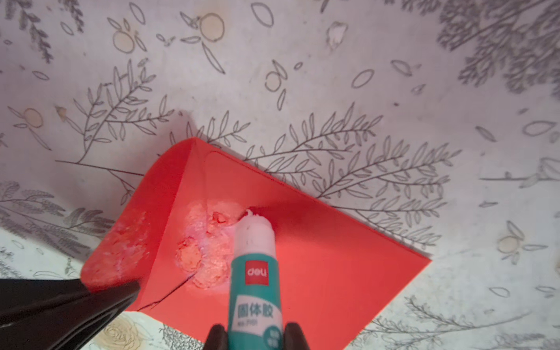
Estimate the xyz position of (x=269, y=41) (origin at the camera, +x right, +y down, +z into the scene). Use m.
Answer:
(-0.004, -0.042, 0.093)

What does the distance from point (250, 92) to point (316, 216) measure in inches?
2.23

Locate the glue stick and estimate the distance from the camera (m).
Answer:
[252, 282], 0.089 m

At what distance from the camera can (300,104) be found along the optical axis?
0.102 meters

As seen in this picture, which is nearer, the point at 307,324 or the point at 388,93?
the point at 388,93

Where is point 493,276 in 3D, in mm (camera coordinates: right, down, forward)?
(97, 44, 131)

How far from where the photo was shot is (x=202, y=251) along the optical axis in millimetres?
124

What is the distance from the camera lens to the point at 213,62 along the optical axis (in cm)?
9.4

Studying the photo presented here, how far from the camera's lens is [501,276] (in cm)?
13.0

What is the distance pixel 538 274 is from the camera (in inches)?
5.09

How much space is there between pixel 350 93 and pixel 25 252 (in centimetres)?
17.0

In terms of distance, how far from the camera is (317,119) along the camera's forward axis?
10.5 centimetres

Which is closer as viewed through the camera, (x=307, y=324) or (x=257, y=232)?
(x=257, y=232)

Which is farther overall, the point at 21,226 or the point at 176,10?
the point at 21,226

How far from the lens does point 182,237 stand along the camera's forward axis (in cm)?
11.9

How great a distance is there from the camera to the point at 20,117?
0.315 ft

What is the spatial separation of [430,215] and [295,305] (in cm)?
7.5

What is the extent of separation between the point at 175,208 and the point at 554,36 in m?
0.141
